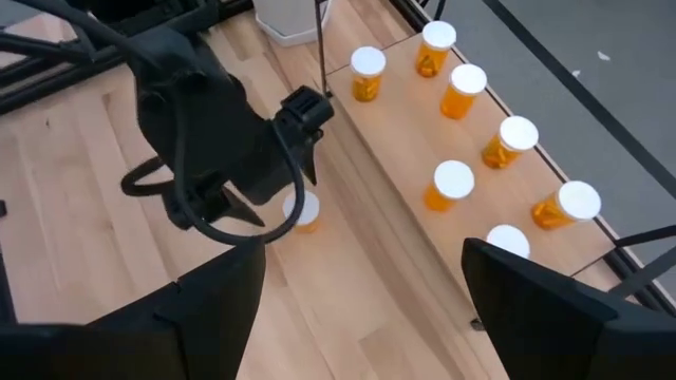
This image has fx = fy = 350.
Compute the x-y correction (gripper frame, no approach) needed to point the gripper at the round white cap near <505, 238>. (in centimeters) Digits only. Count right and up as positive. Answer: (16.8, -11.6)
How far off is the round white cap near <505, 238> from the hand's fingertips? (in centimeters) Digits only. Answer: 30.4
